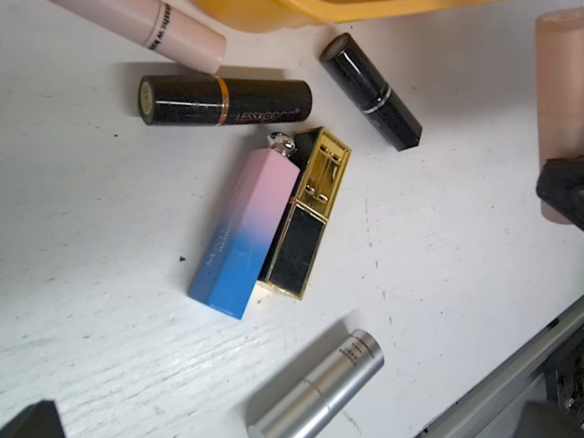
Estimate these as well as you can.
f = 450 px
Q1. does the gold-and-black lipstick at (304, 219) sit further than 10 centimeters away from the lens
A1. Yep.

Q2. What's the depth of the point at (441, 98) in this frame? Tell me briefly.
A2. Somewhere near 30.8 centimeters.

Q3. How far off is the point at (330, 111) from whoever took this picture? Tell me briefly.
A3. That's 24.8 centimeters.

Q4. I want to know how far the point at (176, 153) is from the camera. Tell me briefly.
A4. I'd say 19.6 centimeters.

Q5. Depth-wise, the point at (371, 211) or the point at (459, 130): which comes first? Tell me briefly.
A5. The point at (371, 211) sits closer.

Q6. Is the point at (512, 290) more in the foreground than the point at (28, 82)?
A6. Nope.

